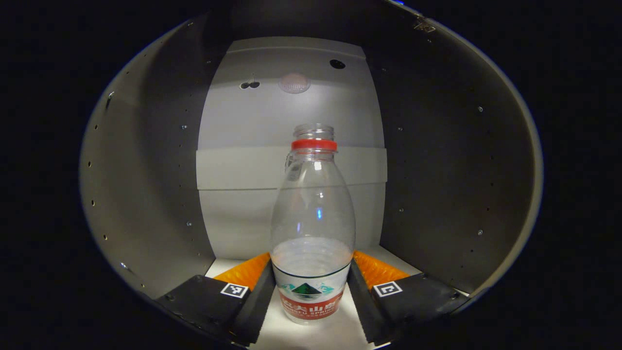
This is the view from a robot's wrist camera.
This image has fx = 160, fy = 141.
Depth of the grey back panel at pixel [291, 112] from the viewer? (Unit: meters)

0.24 meters

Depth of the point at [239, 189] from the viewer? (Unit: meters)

0.23 meters

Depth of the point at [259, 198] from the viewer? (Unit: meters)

0.23 meters

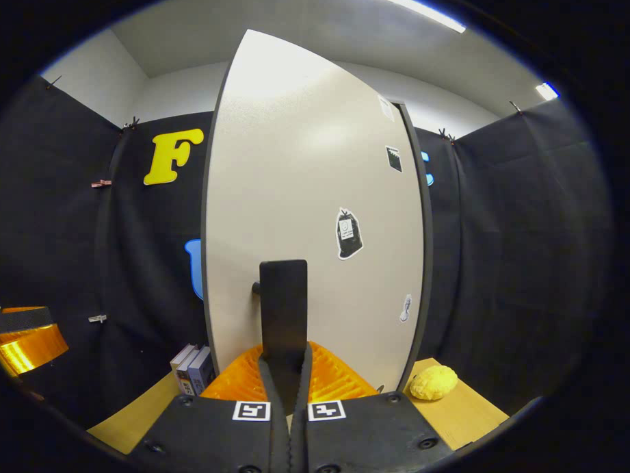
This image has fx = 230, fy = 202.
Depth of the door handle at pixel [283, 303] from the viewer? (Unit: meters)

0.12 meters

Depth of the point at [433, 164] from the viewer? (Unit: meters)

0.99 meters

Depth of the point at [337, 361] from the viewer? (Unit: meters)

0.11 meters

